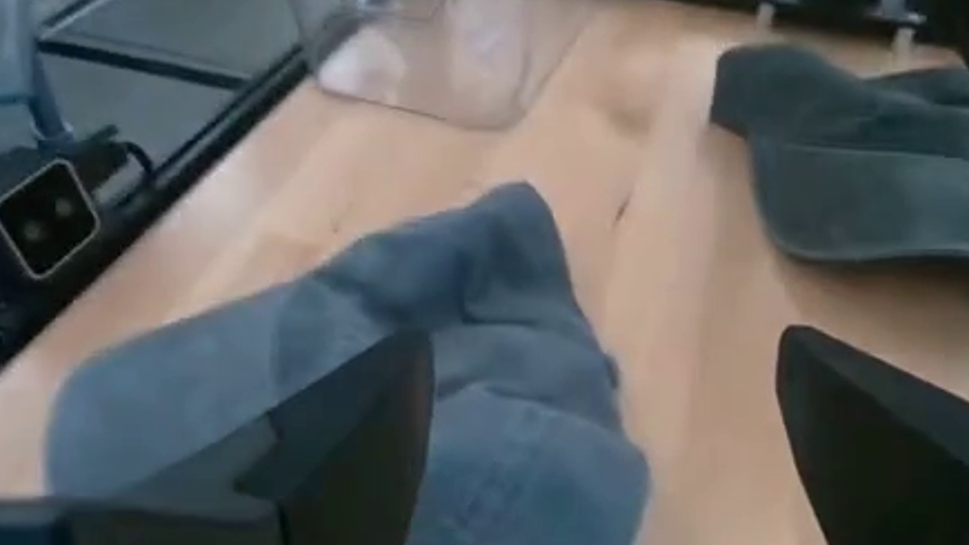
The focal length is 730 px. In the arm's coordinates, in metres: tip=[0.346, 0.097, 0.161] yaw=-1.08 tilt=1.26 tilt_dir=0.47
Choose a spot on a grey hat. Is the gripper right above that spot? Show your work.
Grey hat: at (532, 492)
Where the gripper would land: below the picture
Offset right in the picture ≈ -0.003 m
Offset up in the picture ≈ 0.053 m
Picture right, in the arm's axes = (cos(yaw), sin(yaw)) = (cos(-1.08), sin(-1.08)) = (0.471, -0.882)
Picture up, in the arm's axes = (-sin(yaw), cos(yaw)) = (0.882, 0.471)
Move = offset right × picture right + offset up × picture up = -0.003 × (0.471, -0.882) + 0.053 × (0.882, 0.471) = (0.045, 0.028) m
Target = tip + move = (0.346, 0.097) + (0.045, 0.028) = (0.391, 0.125) m
Distance to move = √(0.045² + 0.028²) = 0.053 m
Lined up (within 0.02 m)? 0.053 ≥ 0.02, so no
